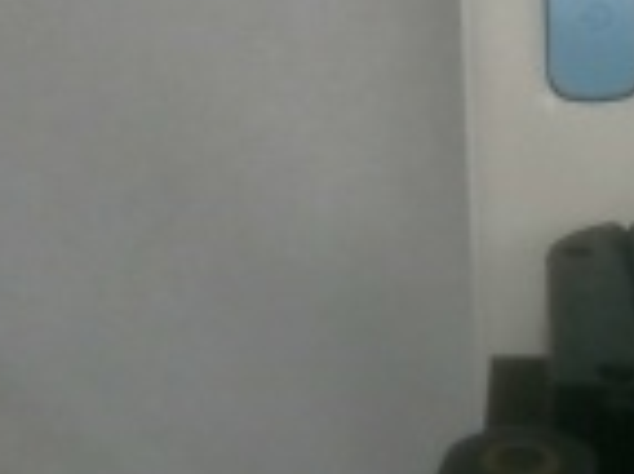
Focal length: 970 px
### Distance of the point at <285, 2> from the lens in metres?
0.145 metres

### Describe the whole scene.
A plain grey surface fills most of the view, with a pale off-white strip of surface along the right side. A blue shape with rounded corners is cut off by the top right edge, and dark parts that look like a gripper stick into the bottom right corner. The image is dim and blurry.

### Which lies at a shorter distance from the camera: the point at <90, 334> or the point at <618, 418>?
the point at <618, 418>

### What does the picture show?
A blurry close view of a plain grey surface beside a pale off-white one, with a rounded blue shape at the top right and dark gripper-like parts at the bottom right.

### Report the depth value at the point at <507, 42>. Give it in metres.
0.109 metres

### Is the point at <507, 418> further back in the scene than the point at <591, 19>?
no

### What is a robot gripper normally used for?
It is used for grasping and holding objects.

